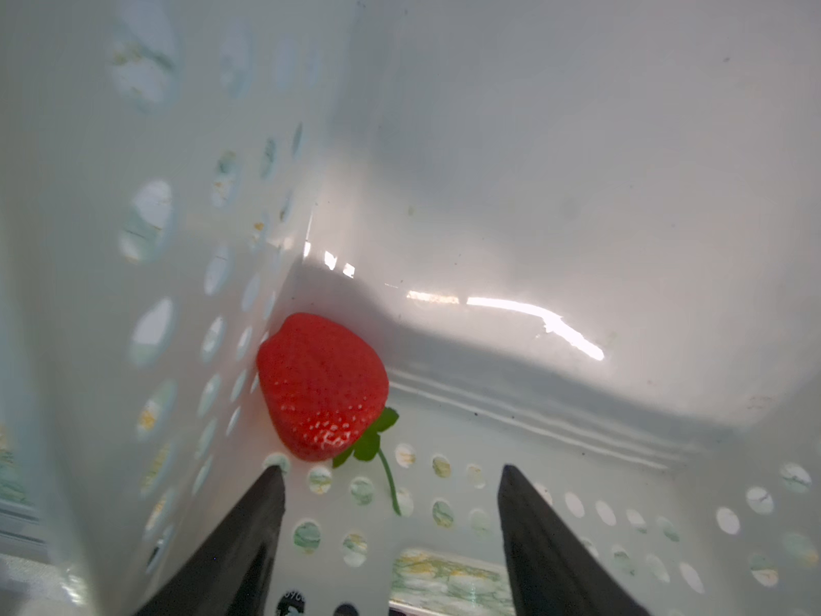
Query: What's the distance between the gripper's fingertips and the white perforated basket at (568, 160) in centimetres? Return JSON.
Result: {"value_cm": 10.0}
